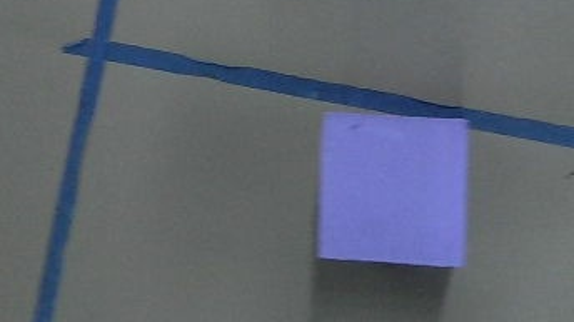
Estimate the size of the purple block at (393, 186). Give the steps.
Real size ≈ 5.9 cm
Edges: (390, 262), (396, 117)
Size in pixels = sqrt((396 - 390)^2 + (262 - 117)^2) = 145 px
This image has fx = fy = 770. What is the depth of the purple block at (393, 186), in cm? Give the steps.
Depth = focal length * real size / size in pixels = 770 * 5.9 / 145 = 31.3 cm
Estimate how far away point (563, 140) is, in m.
0.371
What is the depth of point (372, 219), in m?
0.314
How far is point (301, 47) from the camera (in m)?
0.381
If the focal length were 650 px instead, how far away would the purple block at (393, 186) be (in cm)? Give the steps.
Depth = focal length * real size / size in pixels = 650 * 5.9 / 145 = 26.4 cm
